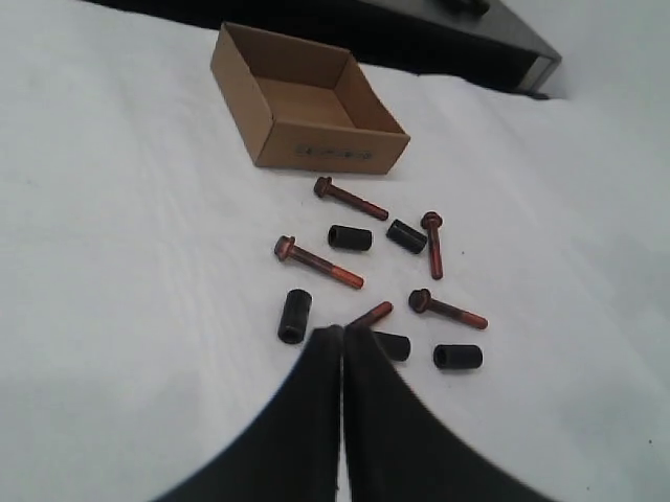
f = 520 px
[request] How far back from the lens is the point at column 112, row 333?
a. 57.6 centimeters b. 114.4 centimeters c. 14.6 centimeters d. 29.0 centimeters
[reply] d
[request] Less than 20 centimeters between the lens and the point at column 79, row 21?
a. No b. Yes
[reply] a
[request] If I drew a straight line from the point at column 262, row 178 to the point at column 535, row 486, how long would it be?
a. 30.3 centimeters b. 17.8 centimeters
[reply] a
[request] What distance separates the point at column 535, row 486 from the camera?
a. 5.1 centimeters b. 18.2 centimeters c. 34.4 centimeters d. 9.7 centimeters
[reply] c
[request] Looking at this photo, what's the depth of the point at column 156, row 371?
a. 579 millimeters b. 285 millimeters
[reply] b
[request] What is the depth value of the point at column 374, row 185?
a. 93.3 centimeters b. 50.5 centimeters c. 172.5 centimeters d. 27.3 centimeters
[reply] b
